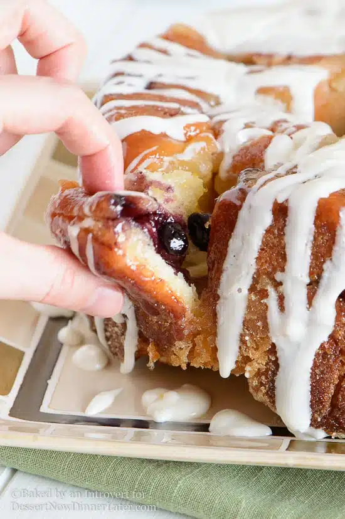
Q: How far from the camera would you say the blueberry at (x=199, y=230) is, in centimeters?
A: The blueberry at (x=199, y=230) sits about 29 centimeters away.
